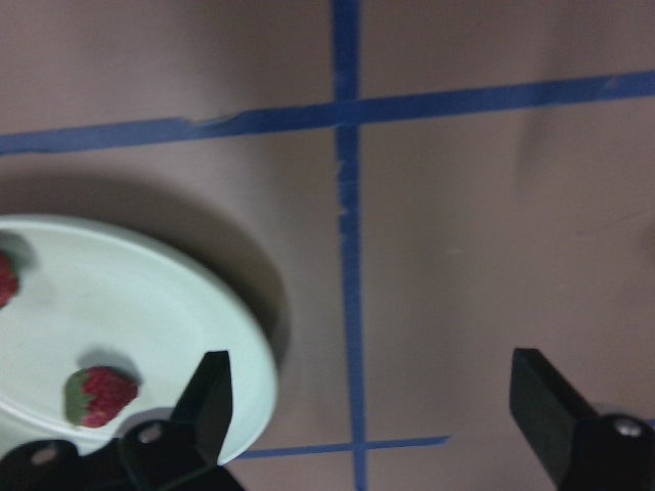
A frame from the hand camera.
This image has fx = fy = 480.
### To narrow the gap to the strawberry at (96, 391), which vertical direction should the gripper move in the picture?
down

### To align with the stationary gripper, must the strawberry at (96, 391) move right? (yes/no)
yes

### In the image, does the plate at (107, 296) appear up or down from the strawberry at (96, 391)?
up

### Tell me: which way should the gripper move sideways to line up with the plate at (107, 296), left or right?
left

